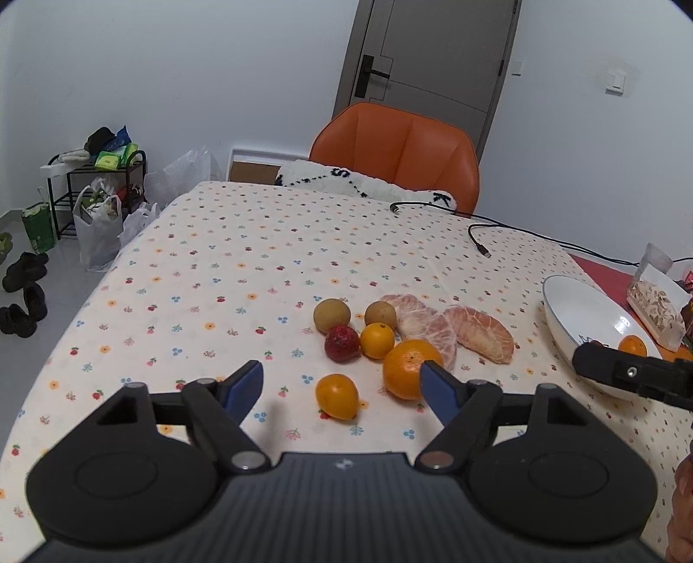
Which is the more distant of the white plate and the red fruit at (342, 344)?
=> the white plate
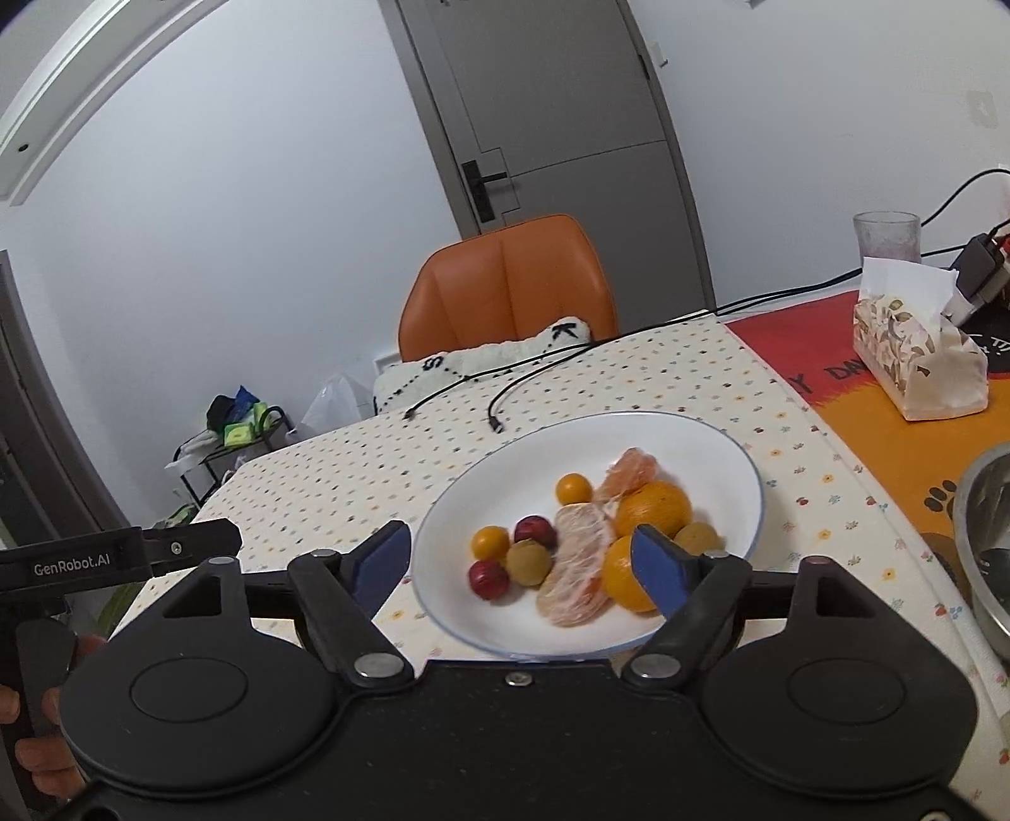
Which is the more distant of the dark red fruit at (489, 580) and the white bowl?
=> the white bowl
